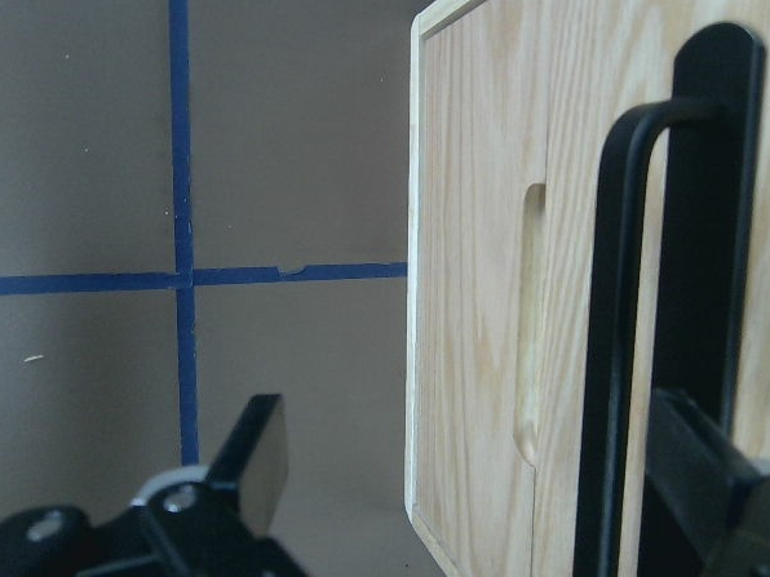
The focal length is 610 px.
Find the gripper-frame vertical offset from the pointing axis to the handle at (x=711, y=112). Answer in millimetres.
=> Up: 77 millimetres
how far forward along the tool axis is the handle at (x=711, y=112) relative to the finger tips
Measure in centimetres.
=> About 2.1 centimetres
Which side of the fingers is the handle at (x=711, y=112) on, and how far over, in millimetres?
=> Right: 66 millimetres
